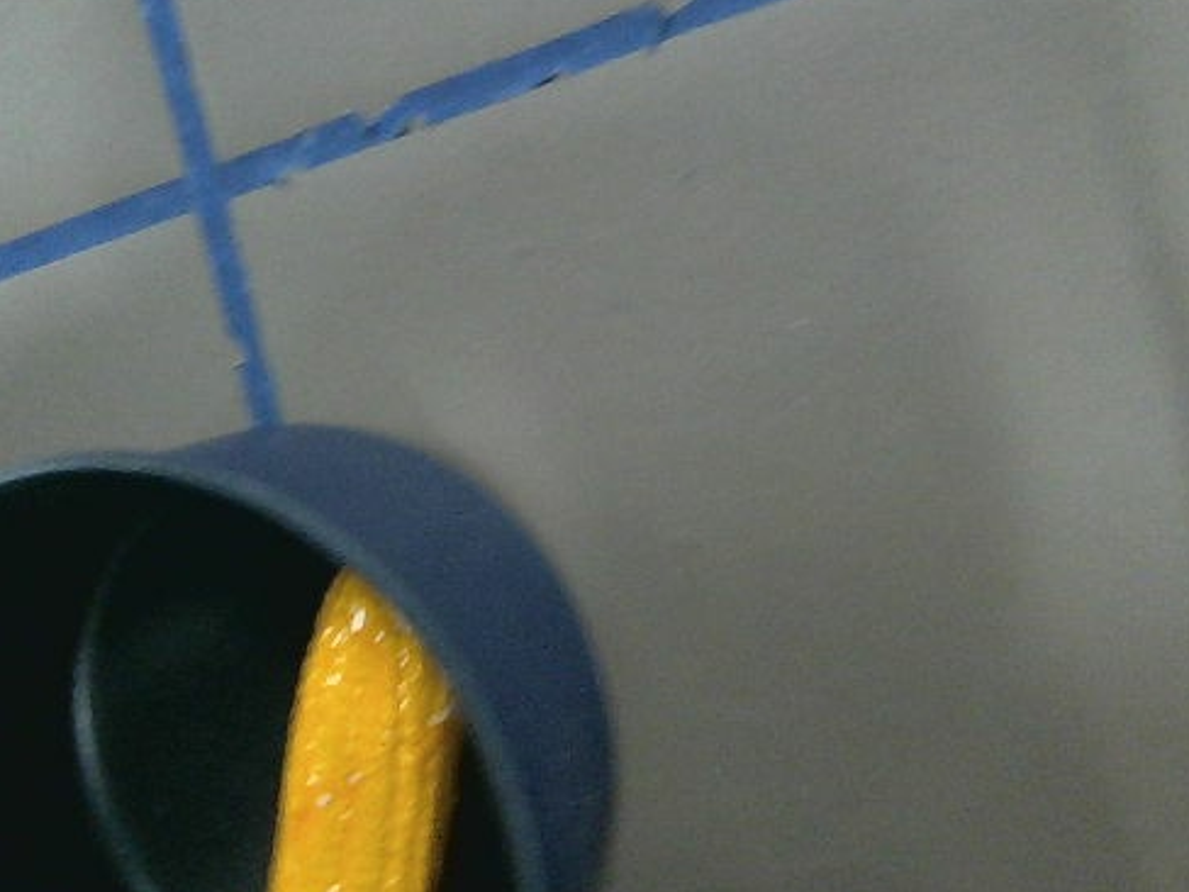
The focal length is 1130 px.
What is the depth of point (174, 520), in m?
0.307
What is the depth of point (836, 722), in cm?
26.7
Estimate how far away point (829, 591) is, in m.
0.265
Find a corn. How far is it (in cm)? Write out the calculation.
Position in the image: (376, 729)
Opposite edges: (289, 742), (453, 763)
Size in the image = √((453 − 289)² + (763 − 742)²) = 165 px
Physical size ≈ 4.0 cm
Depth = focal length × physical size / size in the image = 1130 × 4.0 / 165 = 27.4 cm
